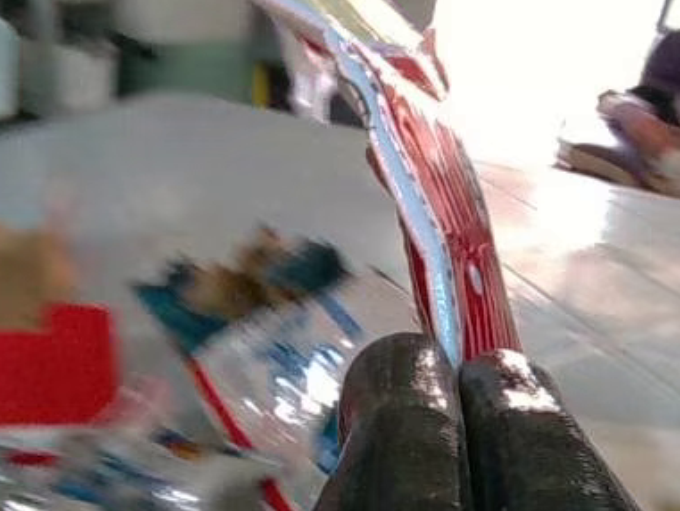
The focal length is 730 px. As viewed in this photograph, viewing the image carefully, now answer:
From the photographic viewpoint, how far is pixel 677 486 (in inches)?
10.66

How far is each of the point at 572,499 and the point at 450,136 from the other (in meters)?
0.08

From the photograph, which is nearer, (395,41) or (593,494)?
(593,494)

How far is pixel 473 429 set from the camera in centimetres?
7.6

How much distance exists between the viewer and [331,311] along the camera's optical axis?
25.2 cm

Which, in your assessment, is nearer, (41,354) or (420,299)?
(420,299)

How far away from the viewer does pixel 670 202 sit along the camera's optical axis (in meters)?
0.79

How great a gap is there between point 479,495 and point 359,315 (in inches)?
7.18

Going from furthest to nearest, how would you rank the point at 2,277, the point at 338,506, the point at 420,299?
the point at 2,277, the point at 420,299, the point at 338,506

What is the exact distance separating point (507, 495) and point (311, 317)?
0.625 feet

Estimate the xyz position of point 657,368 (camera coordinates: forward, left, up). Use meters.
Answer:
(0.384, -0.176, -0.062)

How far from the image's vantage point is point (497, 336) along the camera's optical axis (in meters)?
0.11

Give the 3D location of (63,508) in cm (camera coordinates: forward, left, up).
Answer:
(19.0, 7.2, -6.6)

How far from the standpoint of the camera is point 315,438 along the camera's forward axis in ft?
0.71

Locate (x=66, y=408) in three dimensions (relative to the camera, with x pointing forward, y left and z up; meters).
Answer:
(0.241, 0.089, -0.050)

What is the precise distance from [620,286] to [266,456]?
353mm

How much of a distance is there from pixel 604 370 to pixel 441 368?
0.32 meters

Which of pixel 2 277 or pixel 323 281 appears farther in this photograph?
pixel 2 277

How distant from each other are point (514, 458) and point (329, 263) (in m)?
0.20

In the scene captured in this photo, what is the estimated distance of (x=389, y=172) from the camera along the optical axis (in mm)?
117

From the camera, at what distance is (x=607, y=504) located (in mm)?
61

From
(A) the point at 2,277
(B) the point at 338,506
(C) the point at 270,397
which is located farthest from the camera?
(A) the point at 2,277

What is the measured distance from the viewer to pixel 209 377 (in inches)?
9.77
